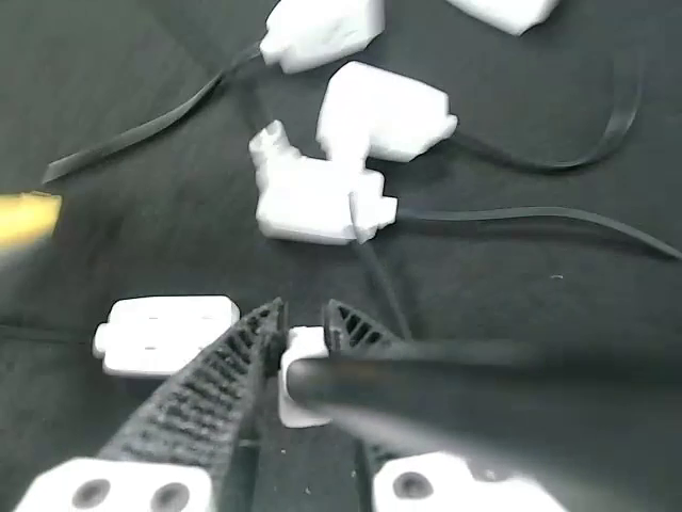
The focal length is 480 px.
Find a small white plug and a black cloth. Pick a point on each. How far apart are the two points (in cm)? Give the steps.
Small white plug: pixel (304, 202), depth: about 20.5 cm
Black cloth: pixel (157, 223), depth: about 22.5 cm
Gap in the image plane: about 7.0 cm
Depth gap = 22.5 - 20.5 = 2.0 cm
Total distance = sqrt(gap in the image plane^2 + depth gap^2) = sqrt(7.0^2 + 2.0^2) = 7.3 cm
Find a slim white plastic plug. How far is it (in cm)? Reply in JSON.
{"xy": [513, 16], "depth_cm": 25.3}
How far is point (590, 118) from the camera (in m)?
0.238
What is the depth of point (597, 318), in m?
0.206
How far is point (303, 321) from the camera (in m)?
0.208
